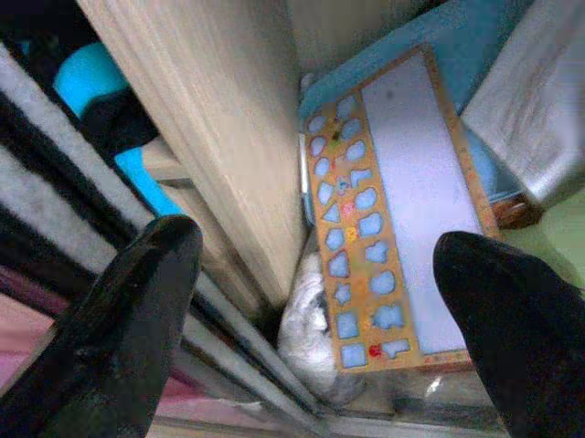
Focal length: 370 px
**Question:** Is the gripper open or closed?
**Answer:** Open

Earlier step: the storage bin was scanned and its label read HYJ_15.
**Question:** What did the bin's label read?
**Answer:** HYJ_15

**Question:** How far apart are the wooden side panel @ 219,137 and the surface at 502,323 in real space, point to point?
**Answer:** They're about 9.0 inches apart.

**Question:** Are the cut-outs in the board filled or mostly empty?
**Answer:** Most of the cut-outs are empty.

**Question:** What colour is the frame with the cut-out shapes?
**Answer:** Orange-brown

